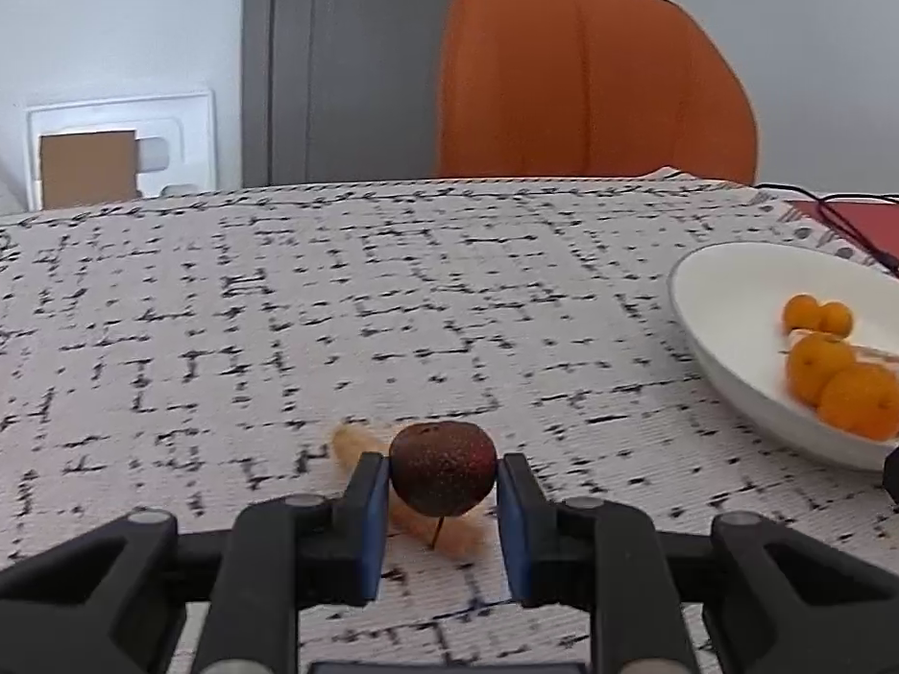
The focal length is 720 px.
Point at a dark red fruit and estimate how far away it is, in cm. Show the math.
Pixel: (441, 464)
Endpoints: (440, 422), (447, 516)
Size in pixels = √((447 − 440)² + (516 − 422)²) = 94 px
True size ≈ 2.0 cm
Distance = focal length × true size ÷ size in pixels = 720 × 2.0 ÷ 94 = 15.3 cm
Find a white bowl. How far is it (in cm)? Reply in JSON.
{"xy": [729, 295], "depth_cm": 38.6}
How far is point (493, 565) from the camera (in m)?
0.236
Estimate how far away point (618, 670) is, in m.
0.061
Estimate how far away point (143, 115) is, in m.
1.531
